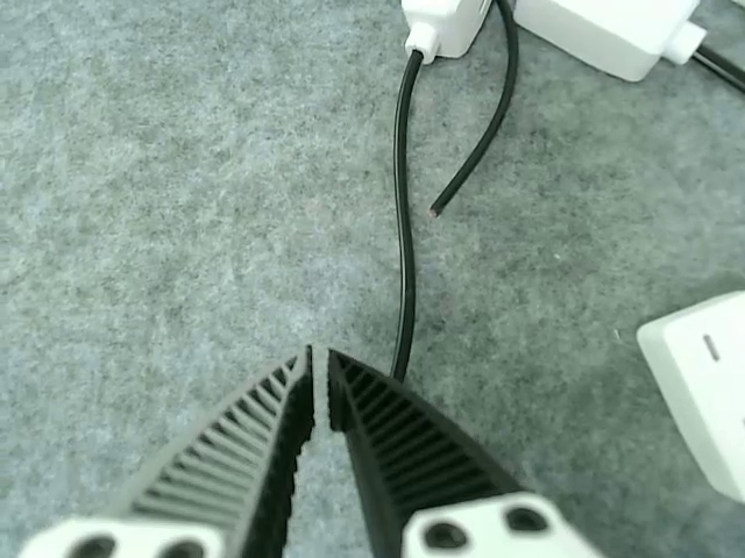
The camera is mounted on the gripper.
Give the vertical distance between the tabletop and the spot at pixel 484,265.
roughly 0.0 centimetres
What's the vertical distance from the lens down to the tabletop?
roughly 15.2 centimetres
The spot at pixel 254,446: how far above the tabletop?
roughly 5.9 centimetres
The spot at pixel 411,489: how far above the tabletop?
roughly 6.5 centimetres
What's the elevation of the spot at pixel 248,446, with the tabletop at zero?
roughly 5.9 centimetres
